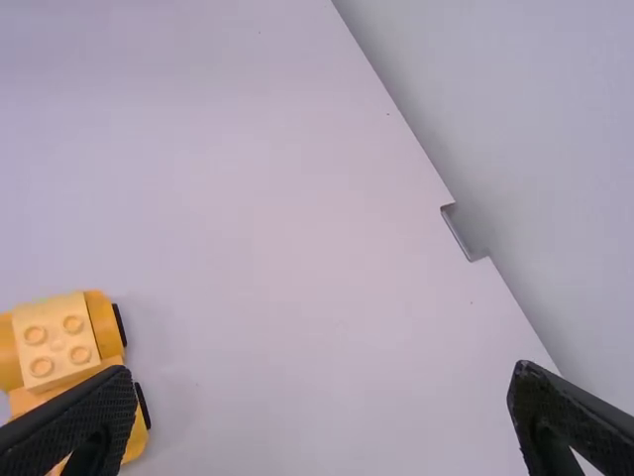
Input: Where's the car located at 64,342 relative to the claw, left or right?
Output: left
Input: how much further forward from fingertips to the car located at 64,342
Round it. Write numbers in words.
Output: three inches
